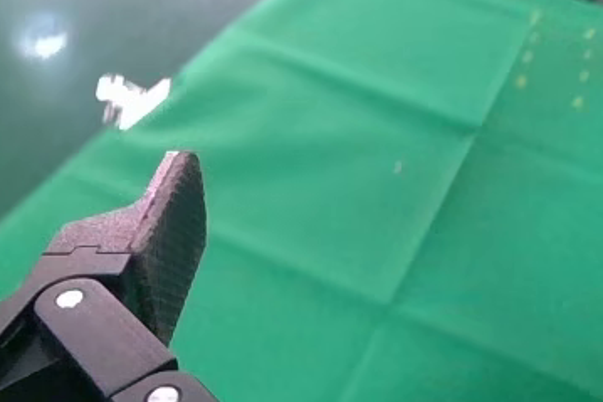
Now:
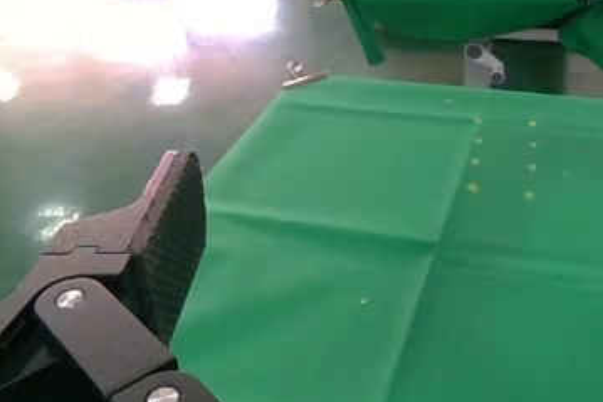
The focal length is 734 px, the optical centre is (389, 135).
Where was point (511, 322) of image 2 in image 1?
[544, 220]
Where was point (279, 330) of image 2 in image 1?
[309, 178]
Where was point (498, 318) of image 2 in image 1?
[532, 214]
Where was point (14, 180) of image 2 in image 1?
out of view
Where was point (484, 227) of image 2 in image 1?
[528, 123]
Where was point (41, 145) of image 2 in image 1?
out of view
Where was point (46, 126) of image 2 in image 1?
out of view
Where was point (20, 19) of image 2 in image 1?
out of view
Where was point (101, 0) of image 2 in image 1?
out of view
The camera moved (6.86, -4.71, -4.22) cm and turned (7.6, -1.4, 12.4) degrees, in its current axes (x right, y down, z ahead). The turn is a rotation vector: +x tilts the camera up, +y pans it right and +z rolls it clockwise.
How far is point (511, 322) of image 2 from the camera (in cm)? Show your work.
Same point in image 1: (544, 220)
Lens distortion: small
Without the rotation = (544, 220) rotated by (-7.6, 1.4, -12.4) degrees = (592, 282)
Shift in x = 592 - 511 = 81 px
Pixels from centre = 592 - 389 = 203 px
Depth = (focal length × move right - pixels from centre × move ahead) / shift = (734 × 6.86 - 203 × (-4.22)) / 81 = (5035.24 - (-856.66)) / 81 = 5891.9 / 81 = 72.7 cm
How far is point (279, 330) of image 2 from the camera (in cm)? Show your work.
Same point in image 1: (309, 178)
Lens distortion: small
Without the rotation = (309, 178) rotated by (-7.6, 1.4, -12.4) degrees = (348, 291)
Shift in x = 348 - 279 = 69 px
Pixels from centre = 348 - 389 = -41 px
Depth = (focal length × move right - pixels from centre × move ahead) / shift = (734 × 6.86 - (-41) × (-4.22)) / 69 = (5035.24 - 173.02) / 69 = 4862.22 / 69 = 70.5 cm
